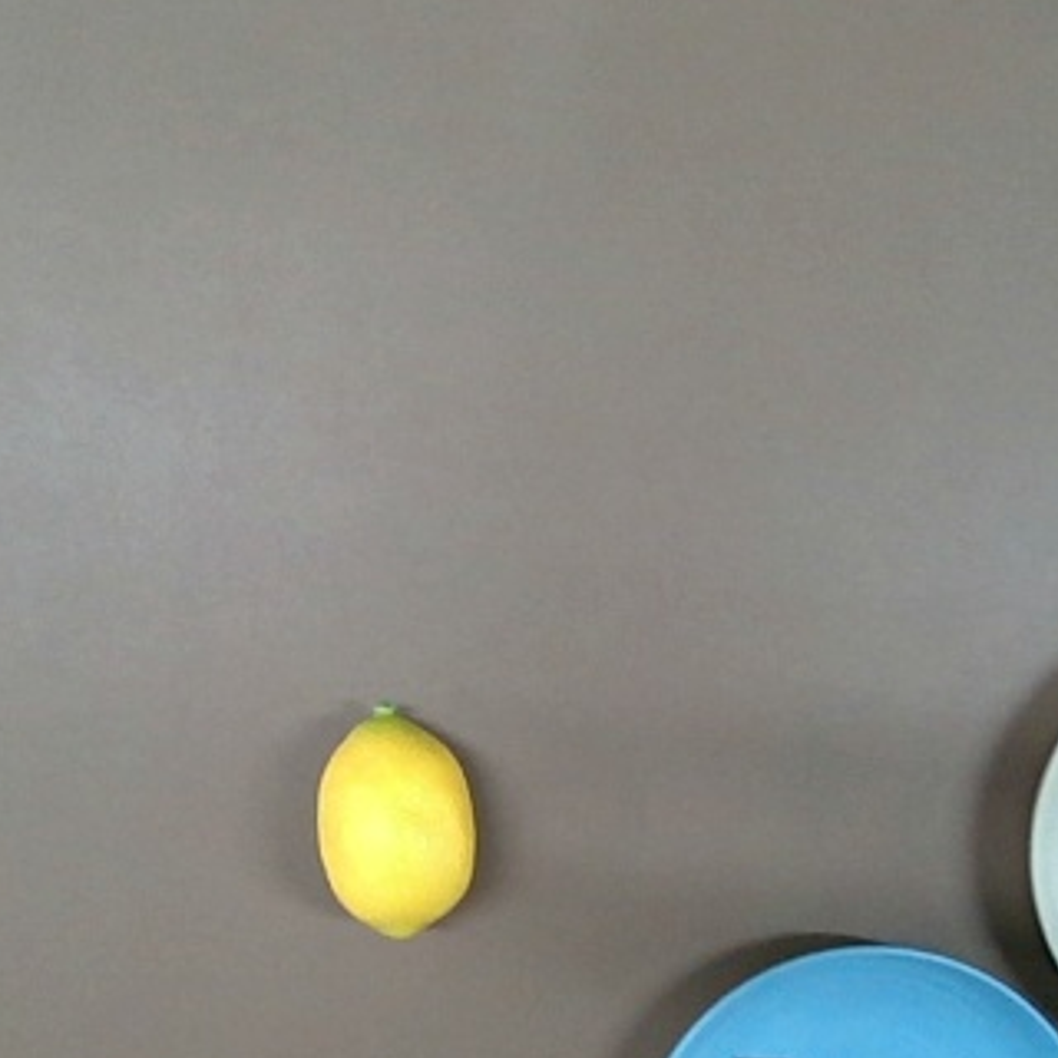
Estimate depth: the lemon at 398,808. 49.4 cm
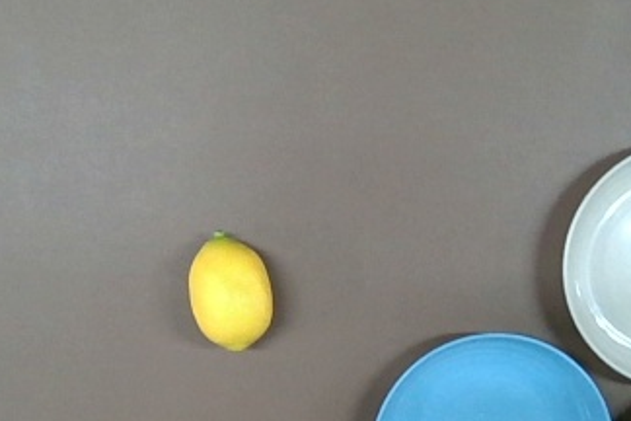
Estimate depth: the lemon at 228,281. 56.1 cm
